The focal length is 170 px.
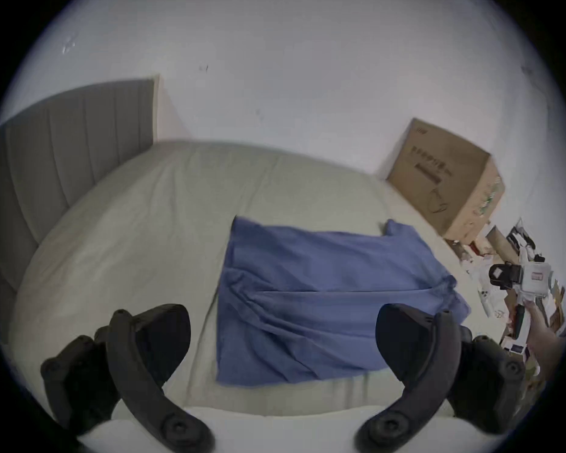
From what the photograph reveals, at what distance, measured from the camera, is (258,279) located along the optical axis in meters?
0.27

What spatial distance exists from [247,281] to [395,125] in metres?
1.19

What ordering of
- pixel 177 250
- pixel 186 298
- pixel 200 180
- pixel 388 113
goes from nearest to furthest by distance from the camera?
pixel 186 298, pixel 177 250, pixel 200 180, pixel 388 113

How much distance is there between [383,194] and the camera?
760mm

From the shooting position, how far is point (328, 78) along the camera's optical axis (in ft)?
2.13

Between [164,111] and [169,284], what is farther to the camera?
[164,111]

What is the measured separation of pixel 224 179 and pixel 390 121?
102.9cm

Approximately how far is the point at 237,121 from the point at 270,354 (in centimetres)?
95.4

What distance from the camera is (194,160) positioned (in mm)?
574

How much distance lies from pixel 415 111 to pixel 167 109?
1496mm

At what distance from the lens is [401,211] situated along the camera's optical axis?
2.197ft

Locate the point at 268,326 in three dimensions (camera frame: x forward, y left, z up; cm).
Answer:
(21.3, 2.0, -14.0)

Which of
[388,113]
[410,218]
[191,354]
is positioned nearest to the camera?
[191,354]

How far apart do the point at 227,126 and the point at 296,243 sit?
2.592ft

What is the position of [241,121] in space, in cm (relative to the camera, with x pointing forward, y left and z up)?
(78.1, 21.8, 54.8)

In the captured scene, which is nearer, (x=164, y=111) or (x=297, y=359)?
(x=297, y=359)

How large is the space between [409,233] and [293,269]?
45.7 centimetres

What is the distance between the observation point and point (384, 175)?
3.474ft

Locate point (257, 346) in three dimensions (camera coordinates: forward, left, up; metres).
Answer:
(0.189, 0.034, -0.157)

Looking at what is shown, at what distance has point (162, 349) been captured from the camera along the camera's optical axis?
49mm

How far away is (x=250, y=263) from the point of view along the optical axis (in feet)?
0.93

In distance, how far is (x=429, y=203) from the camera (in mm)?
712
